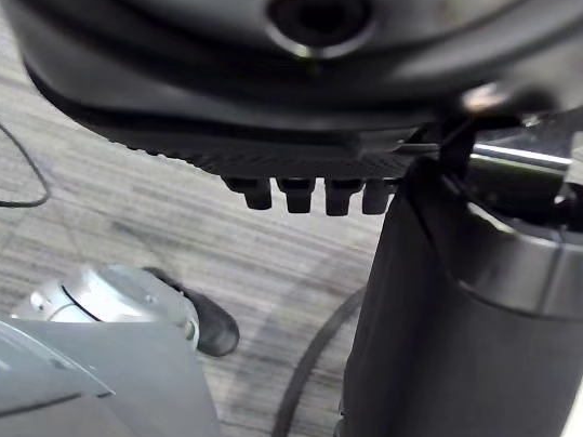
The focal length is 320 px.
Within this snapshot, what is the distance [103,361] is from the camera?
6.77 inches

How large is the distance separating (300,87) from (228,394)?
57.9cm

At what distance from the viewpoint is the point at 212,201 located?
1.955 feet

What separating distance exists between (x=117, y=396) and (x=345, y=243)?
0.505 metres

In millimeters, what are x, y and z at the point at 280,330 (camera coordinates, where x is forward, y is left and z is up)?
(566, 18, -199)

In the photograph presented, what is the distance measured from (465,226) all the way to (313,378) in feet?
1.918

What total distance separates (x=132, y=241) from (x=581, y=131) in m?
0.599

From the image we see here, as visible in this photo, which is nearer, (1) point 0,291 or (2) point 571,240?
(2) point 571,240

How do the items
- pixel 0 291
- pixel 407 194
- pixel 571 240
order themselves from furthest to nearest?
pixel 0 291 > pixel 407 194 > pixel 571 240

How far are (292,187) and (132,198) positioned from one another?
0.532 metres

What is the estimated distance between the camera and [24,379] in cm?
12.3

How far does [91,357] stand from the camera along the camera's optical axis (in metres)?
0.169

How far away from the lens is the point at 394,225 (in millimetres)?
62

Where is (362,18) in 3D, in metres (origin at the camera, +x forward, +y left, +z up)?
(0.043, -0.009, 0.026)

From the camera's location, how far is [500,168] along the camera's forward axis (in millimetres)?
48

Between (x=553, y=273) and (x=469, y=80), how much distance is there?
0.029 m

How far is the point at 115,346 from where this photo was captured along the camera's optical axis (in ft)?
0.640

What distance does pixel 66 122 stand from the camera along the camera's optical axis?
589mm

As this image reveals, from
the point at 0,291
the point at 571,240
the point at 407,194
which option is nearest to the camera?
the point at 571,240

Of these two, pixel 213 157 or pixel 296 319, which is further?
pixel 296 319

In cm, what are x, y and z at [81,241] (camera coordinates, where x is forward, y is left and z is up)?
(55.0, 33.4, -3.9)

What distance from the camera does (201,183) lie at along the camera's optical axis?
0.600 m
